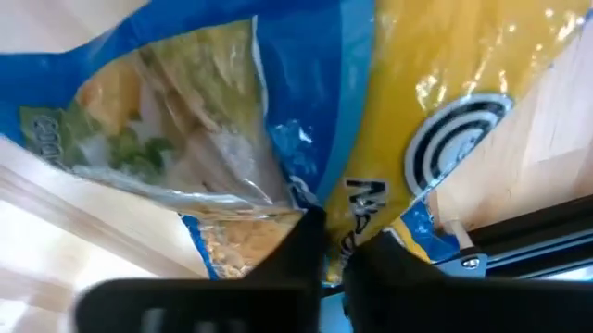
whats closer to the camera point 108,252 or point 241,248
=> Point 241,248.
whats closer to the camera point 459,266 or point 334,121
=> Point 334,121.
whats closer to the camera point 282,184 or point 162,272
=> Point 282,184.
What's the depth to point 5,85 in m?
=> 0.066 m.
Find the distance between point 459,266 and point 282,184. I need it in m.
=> 0.136 m.
